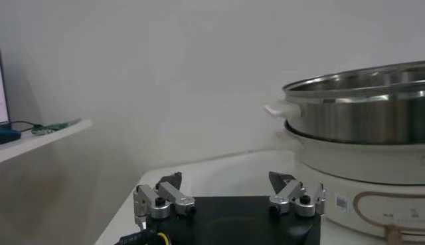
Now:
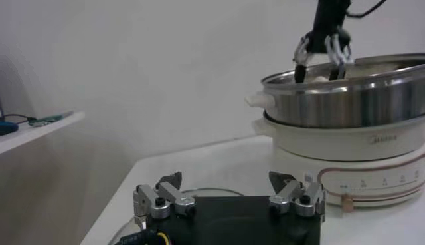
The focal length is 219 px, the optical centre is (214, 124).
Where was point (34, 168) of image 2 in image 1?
[40, 176]
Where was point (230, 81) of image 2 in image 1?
[245, 89]
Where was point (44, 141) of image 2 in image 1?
[50, 149]
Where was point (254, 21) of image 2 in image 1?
[271, 25]
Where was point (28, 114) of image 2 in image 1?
[36, 121]
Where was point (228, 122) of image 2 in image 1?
[241, 133]
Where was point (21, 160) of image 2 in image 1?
[27, 167]
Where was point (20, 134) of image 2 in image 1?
[21, 143]
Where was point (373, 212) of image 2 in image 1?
out of view
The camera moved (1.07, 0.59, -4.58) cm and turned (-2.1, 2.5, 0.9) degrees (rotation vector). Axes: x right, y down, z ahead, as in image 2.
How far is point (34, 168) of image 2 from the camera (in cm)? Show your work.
Match in image 1: (40, 176)
Lens distortion: small
With the camera's turn undone = (40, 176) rotated by (2.1, -2.5, -0.9) degrees = (26, 172)
Disparity in x = 26 - 34 = -8 px, too small to triangulate
Depth ≈ 77.5 cm
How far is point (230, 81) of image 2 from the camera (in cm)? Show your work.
Match in image 1: (245, 89)
Lens distortion: small
With the camera's turn undone = (245, 89) rotated by (2.1, -2.5, -0.9) degrees = (235, 81)
Disparity in x = 235 - 230 = 5 px, too small to triangulate
Depth ≈ 72.5 cm
